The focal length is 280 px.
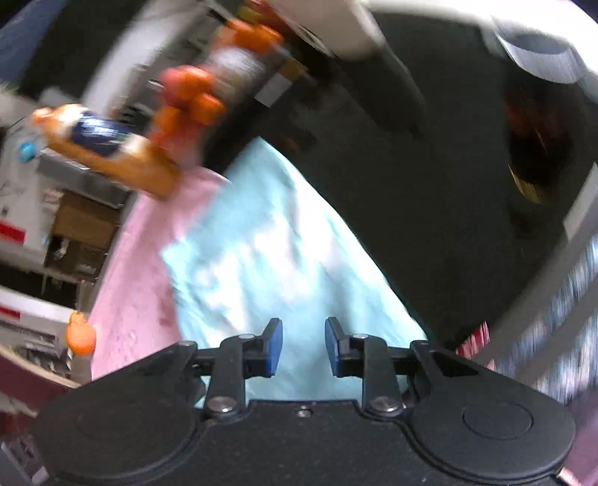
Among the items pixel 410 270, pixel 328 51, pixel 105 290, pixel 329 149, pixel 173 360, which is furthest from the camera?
pixel 105 290

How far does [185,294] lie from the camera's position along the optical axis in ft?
0.846

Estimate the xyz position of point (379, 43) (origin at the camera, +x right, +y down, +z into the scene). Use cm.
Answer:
(8.4, -24.2, 23.7)

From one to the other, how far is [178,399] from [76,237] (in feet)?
8.619

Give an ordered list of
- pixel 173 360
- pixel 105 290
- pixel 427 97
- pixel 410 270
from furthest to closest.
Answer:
1. pixel 105 290
2. pixel 427 97
3. pixel 410 270
4. pixel 173 360

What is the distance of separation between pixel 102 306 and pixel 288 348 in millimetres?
638

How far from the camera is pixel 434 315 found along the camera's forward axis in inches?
5.72

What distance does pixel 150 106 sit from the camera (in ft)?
5.342

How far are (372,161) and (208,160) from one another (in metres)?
0.255

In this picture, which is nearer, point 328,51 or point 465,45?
point 465,45

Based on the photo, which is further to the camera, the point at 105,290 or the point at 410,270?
the point at 105,290

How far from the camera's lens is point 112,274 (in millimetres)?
555

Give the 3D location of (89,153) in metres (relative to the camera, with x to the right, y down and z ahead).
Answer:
(-0.316, -0.154, 0.295)

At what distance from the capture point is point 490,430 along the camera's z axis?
0.130ft

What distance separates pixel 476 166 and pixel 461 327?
10.3 centimetres

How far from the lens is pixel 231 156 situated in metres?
0.332

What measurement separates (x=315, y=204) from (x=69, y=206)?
2.421m

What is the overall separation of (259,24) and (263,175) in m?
0.236

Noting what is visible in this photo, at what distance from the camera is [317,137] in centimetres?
24.6

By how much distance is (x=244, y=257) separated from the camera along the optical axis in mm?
238

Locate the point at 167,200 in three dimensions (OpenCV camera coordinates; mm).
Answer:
(-233, -99, 425)

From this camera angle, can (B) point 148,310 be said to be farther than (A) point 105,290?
No

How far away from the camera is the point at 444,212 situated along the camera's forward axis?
15.7 centimetres
